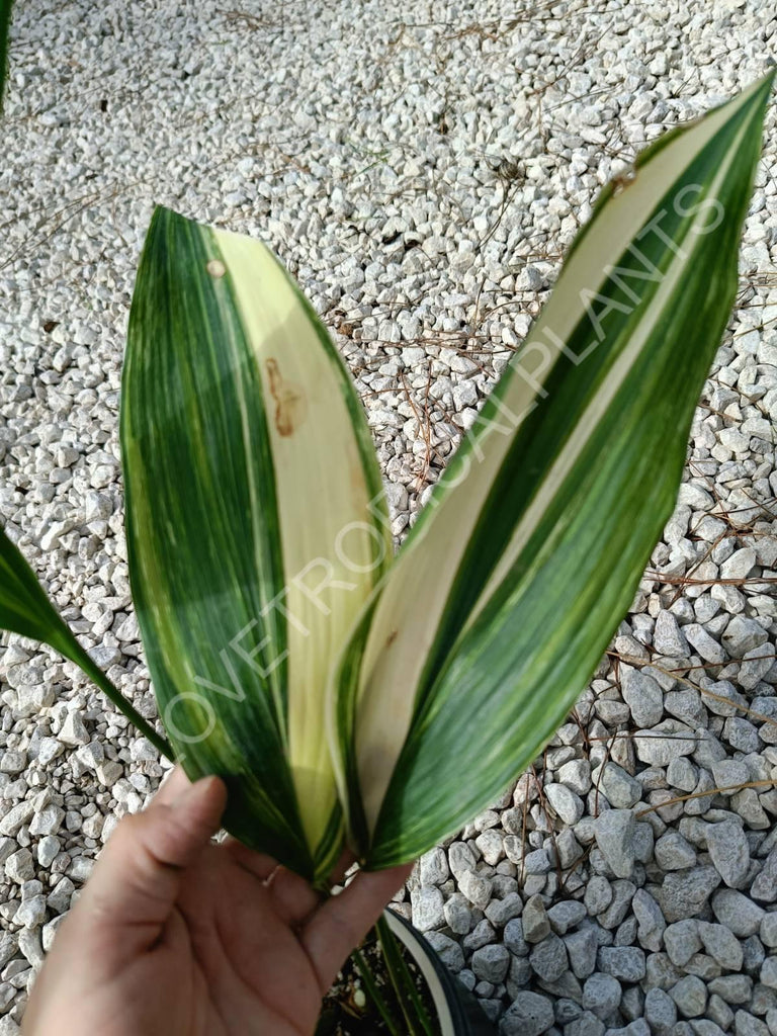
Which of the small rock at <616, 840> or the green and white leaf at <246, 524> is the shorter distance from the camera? The green and white leaf is nearer the lens.
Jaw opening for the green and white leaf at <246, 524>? Looks like 0.087 metres.
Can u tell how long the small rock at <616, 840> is I'd put the small rock at <616, 840> at 0.034 metres.
